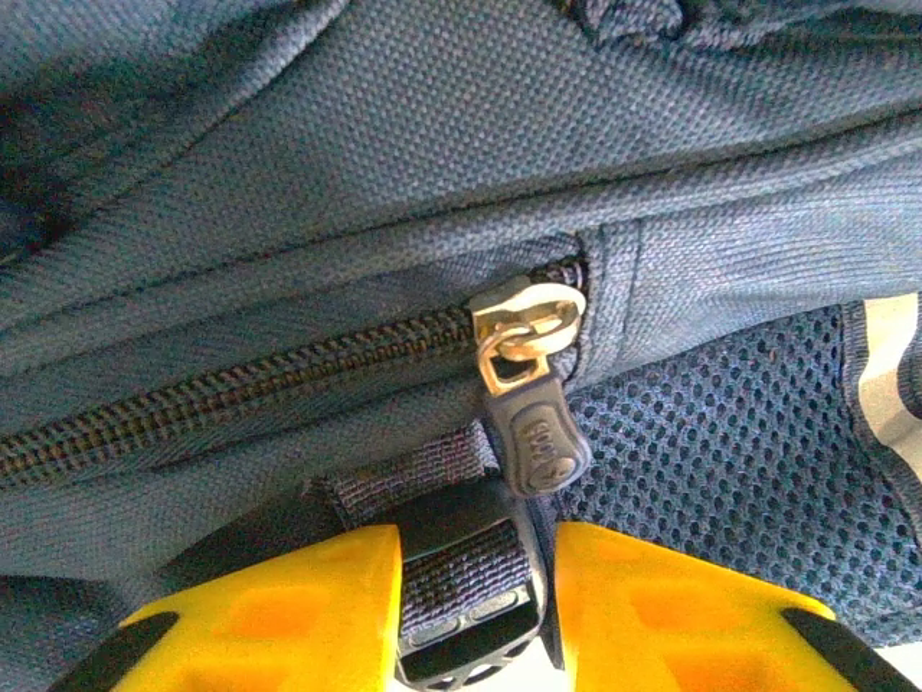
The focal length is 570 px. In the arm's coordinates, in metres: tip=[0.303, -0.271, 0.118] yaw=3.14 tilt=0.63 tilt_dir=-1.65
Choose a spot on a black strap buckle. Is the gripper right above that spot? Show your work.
Black strap buckle: at (461, 562)
Spot straight below the gripper: (476, 559)
Error right in the picture ≈ -0.003 m
Error up in the picture ≈ 0.000 m
Picture right, in the arm's axes = (cos(yaw), sin(yaw)) = (cos(3.14), sin(3.14)) = (-1.000, 0.002)
Picture up, in the arm's axes = (-sin(yaw), cos(yaw)) = (-0.002, -1.000)
Move = error right × picture right + error up × picture up = -0.003 × (-1.000, 0.002) + 0.000 × (-0.002, -1.000) = (0.003, 0.000) m
Target = tip + move = (0.303, -0.271) + (0.003, 0.000) = (0.306, -0.271) m
Length of the move = √(0.003² + 0.000²) = 0.003 m
Lined up (within 0.02 m)? 0.003 < 0.02, so yes
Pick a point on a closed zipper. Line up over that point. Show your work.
Closed zipper: at (231, 397)
Spot straight below the gripper: (476, 559)
Error right in the picture ≈ -0.035 m
Error up in the picture ≈ 0.025 m
Picture right, in the arm's axes = (cos(yaw), sin(yaw)) = (cos(3.14), sin(3.14)) = (-1.000, 0.002)
Picture up, in the arm's axes = (-sin(yaw), cos(yaw)) = (-0.002, -1.000)
Move = error right × picture right + error up × picture up = -0.035 × (-1.000, 0.002) + 0.025 × (-0.002, -1.000) = (0.035, -0.025) m
Target = tip + move = (0.303, -0.271) + (0.035, -0.025) = (0.338, -0.296) m
Length of the move = √(0.035² + (-0.025)²) = 0.043 m
Lined up to begin with (within 0.02 m)? 0.043 ≥ 0.02, so no
